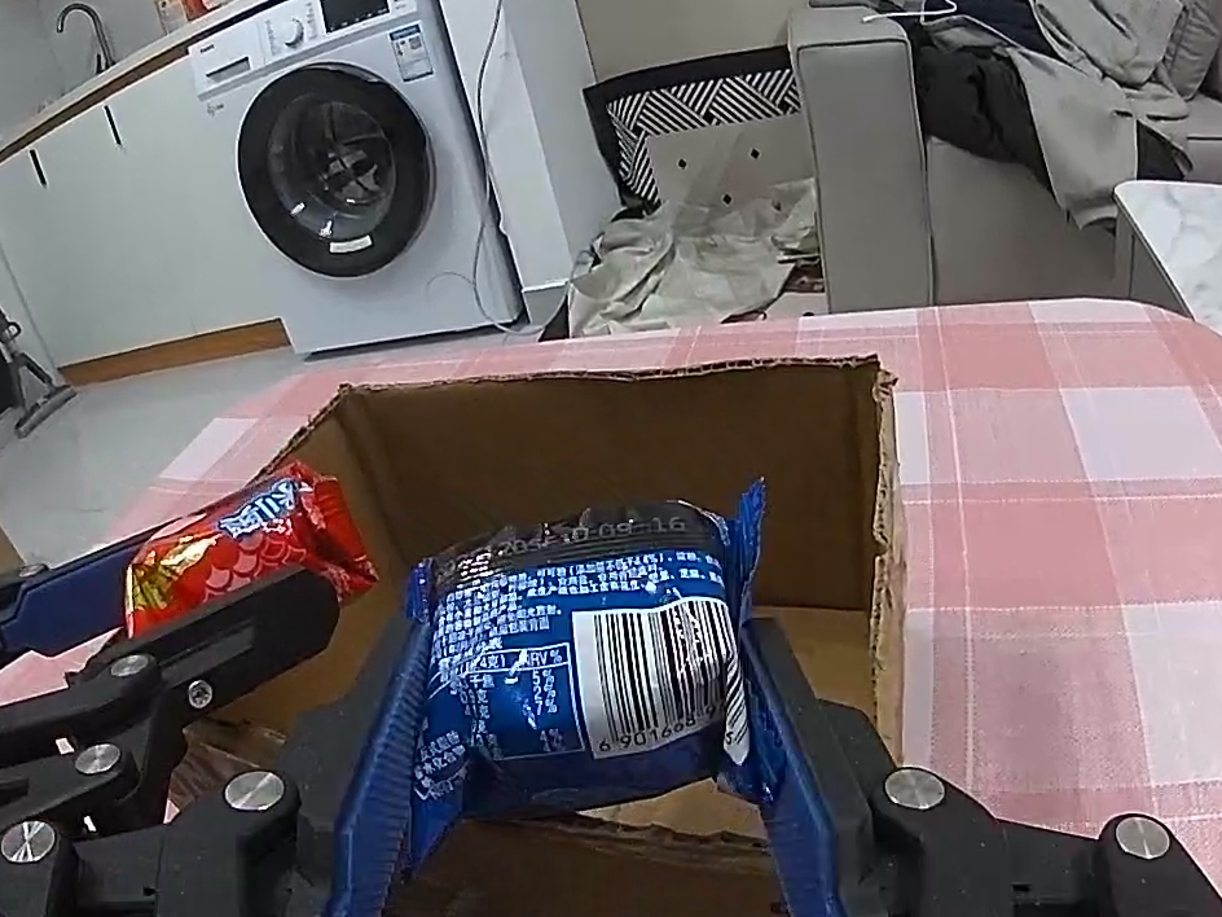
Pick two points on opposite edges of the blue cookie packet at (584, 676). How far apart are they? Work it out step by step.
Physical size ≈ 4.4 cm
Edges: (559, 521), (606, 805)
Size in the image = √((606 − 559)² + (805 − 521)²) = 288 px
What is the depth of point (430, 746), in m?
0.10
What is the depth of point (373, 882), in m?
0.07
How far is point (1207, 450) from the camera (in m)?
0.33
